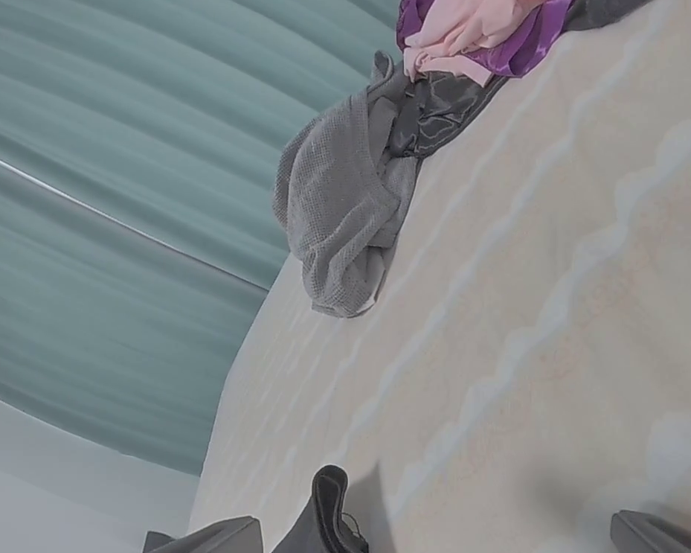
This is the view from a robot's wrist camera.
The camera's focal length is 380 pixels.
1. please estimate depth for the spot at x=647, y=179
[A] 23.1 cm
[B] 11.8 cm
B
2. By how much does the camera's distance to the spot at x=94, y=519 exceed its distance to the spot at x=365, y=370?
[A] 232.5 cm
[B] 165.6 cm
B
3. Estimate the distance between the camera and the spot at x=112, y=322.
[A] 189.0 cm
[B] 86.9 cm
A
